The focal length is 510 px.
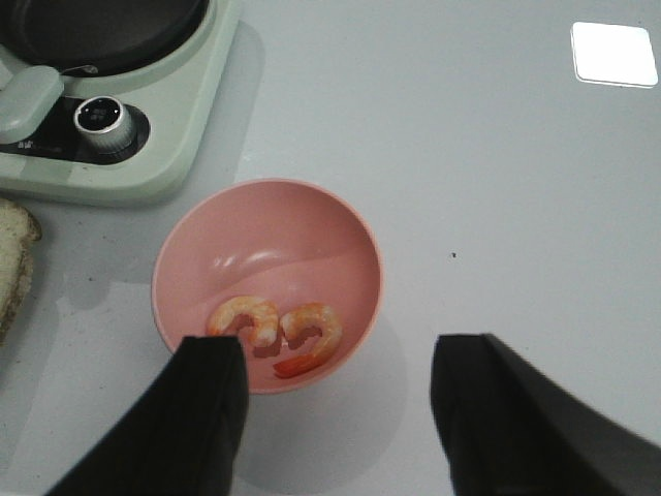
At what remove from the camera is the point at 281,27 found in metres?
0.475

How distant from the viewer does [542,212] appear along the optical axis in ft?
1.264

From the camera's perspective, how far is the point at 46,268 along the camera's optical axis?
1.195 ft

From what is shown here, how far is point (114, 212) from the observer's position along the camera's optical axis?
0.384 metres

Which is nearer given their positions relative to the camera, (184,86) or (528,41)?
(184,86)

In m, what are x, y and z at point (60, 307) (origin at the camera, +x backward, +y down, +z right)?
(-0.351, 0.049, -0.183)

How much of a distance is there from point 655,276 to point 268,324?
0.273m

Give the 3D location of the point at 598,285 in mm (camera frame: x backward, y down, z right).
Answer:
(-359, 35, 190)

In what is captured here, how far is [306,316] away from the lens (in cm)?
33.3

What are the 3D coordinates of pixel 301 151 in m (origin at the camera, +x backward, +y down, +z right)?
(-0.411, -0.068, -0.021)

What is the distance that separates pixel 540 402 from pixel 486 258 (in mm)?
296

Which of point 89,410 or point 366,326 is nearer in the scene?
point 366,326

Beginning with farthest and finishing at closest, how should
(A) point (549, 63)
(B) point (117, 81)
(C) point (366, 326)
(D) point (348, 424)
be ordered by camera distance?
(A) point (549, 63) → (B) point (117, 81) → (D) point (348, 424) → (C) point (366, 326)

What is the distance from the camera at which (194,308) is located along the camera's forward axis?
0.324 meters

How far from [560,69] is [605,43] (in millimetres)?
58

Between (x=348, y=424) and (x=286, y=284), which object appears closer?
(x=348, y=424)

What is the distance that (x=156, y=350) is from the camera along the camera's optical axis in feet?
1.110

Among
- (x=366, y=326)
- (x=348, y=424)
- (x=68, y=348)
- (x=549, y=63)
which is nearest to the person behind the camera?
(x=366, y=326)

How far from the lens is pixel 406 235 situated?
14.81 inches

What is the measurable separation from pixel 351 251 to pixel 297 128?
14.0cm

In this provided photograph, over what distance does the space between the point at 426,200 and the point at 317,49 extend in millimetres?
181

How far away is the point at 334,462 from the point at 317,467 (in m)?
0.010

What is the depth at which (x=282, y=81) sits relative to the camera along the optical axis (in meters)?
0.445
